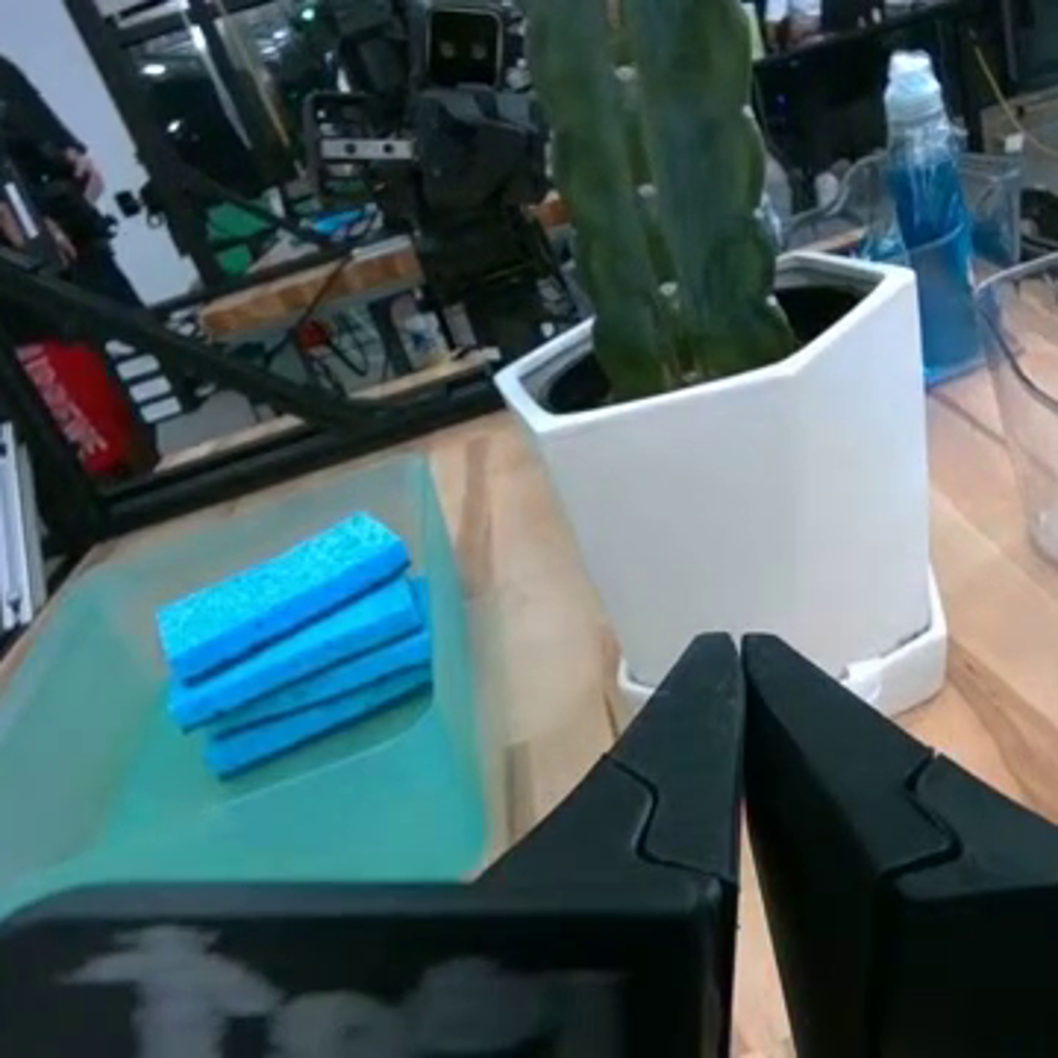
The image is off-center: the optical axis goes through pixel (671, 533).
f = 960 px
With the camera at the origin and axes x forward, y left, z up, what are the coordinates of the light-blue sponge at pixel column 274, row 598 in inches?
(16.1, 6.6, -1.3)
